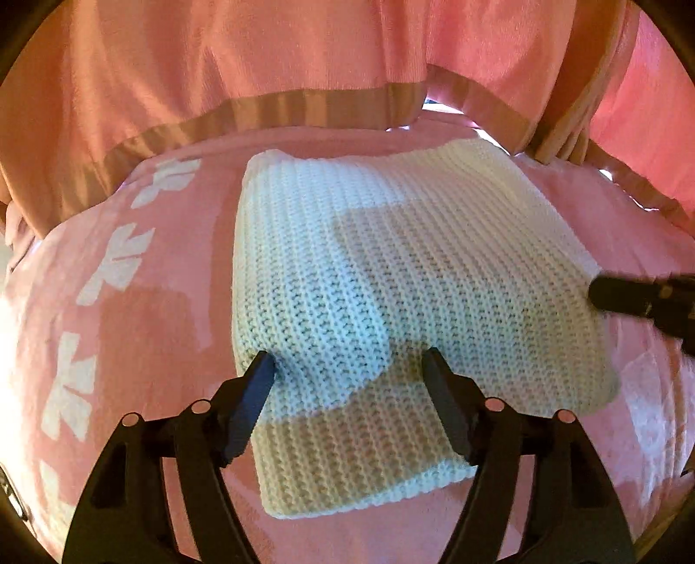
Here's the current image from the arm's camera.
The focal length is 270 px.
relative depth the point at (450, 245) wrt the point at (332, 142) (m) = -0.18
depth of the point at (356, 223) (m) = 0.14
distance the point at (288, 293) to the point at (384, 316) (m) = 0.04
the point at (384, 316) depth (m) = 0.12
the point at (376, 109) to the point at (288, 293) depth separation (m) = 0.19
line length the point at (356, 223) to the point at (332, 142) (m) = 0.23
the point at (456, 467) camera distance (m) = 0.09
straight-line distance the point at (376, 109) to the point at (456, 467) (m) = 0.40
